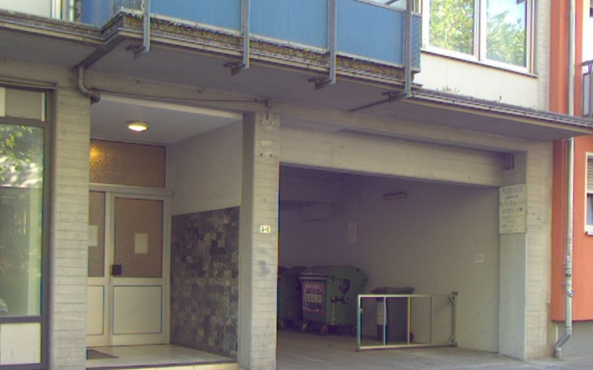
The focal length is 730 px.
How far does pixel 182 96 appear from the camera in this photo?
29.8 ft

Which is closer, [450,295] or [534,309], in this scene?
[534,309]

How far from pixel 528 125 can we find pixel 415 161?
1.76 metres

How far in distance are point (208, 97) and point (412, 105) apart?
2.92m

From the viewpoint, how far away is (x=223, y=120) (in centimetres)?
1009

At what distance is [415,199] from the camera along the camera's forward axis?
14.7 m

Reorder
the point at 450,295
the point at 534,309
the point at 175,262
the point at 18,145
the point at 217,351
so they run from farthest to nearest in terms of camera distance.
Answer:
the point at 450,295
the point at 534,309
the point at 175,262
the point at 217,351
the point at 18,145

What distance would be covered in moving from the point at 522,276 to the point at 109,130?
707 cm

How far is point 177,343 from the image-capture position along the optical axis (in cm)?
1096

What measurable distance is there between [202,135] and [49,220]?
3303 mm

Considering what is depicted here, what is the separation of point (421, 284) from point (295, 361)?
4.95 m

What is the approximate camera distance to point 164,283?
1132cm

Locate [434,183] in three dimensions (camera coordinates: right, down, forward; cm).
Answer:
(263, -1, 1435)

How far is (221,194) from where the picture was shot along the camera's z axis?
32.9 feet

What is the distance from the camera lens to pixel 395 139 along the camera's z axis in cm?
1166

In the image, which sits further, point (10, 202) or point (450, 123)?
point (450, 123)

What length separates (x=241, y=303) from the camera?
9.47m

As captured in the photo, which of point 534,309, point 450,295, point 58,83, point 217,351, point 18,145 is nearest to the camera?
point 58,83

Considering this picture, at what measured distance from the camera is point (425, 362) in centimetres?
1090

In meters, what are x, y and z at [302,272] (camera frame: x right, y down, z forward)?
(0.12, 1.83, 15.83)

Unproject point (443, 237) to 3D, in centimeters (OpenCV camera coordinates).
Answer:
(277, 98, 1404)

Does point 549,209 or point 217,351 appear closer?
point 217,351

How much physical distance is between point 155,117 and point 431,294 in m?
6.80
